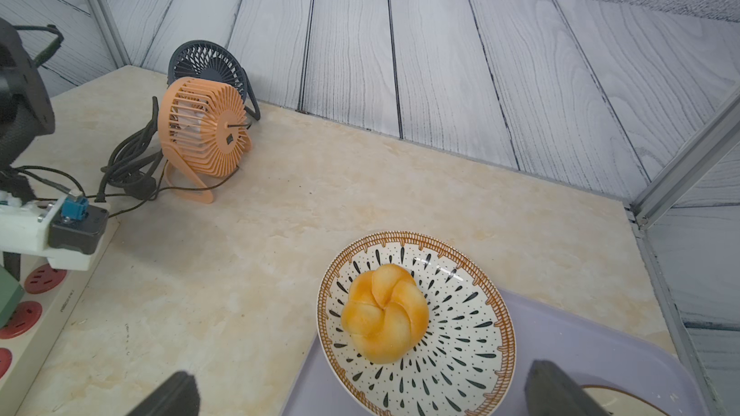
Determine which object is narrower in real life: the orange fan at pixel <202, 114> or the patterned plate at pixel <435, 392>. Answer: The orange fan.
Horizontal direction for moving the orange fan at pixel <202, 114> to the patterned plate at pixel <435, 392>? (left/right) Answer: Right.
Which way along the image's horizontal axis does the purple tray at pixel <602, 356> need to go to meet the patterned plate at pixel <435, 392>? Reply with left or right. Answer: Left.
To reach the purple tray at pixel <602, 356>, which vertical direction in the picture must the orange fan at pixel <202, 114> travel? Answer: Down.
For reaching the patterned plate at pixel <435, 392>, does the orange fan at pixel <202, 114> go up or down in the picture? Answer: Down.
